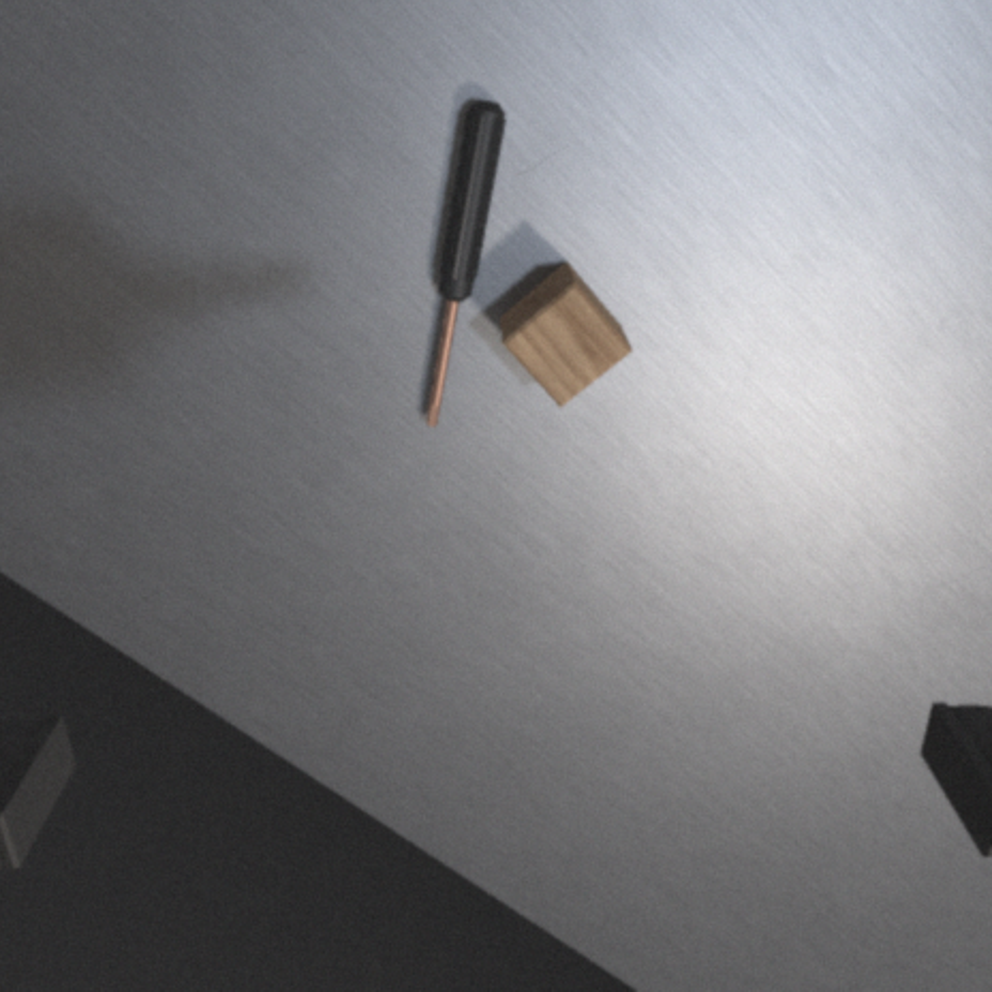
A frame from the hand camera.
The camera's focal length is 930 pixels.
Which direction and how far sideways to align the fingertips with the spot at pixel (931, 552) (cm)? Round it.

right: 21 cm

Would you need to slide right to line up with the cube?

yes

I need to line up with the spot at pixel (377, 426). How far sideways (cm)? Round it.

left: 5 cm

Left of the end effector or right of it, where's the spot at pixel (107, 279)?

left

